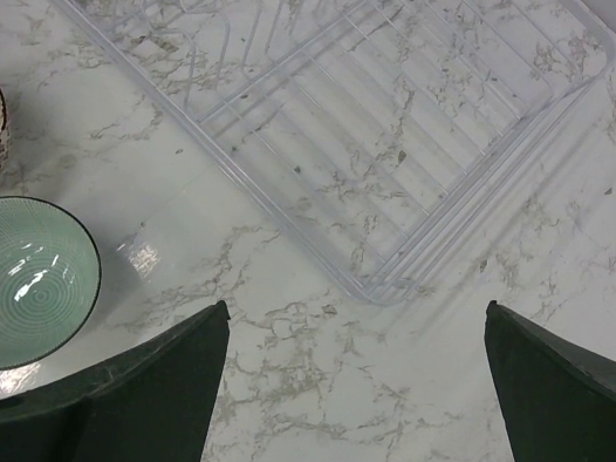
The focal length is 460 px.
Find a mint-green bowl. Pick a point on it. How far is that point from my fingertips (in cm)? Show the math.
Where the fingertips would meet: pixel (355, 318), depth ≈ 14.9 cm
Mint-green bowl: pixel (29, 279), depth ≈ 32.5 cm
Forward = object depth − fingertip depth = 32.5 − 14.9 = 17.6 cm
Right of the fingertips ≈ -23.6 cm
Down from the fingertips ≈ -0.2 cm
Distance = √(forward² + right² + down²) = √(17.6² + (-23.6)² + (-0.2)²) = 29.4 cm
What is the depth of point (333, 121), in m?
0.43
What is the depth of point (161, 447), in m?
0.10
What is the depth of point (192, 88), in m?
0.41
